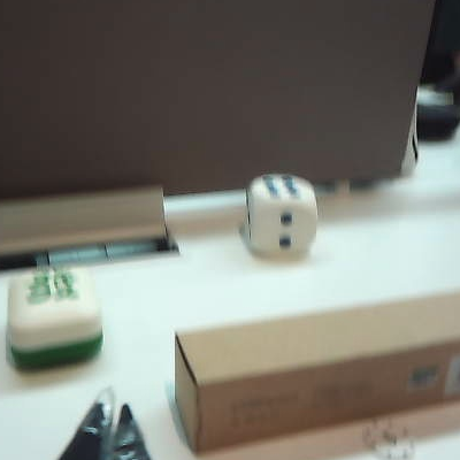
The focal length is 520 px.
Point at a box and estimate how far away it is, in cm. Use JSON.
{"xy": [335, 365], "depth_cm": 40.2}
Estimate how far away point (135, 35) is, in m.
0.69
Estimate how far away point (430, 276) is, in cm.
63.5
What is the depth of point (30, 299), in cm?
48.8
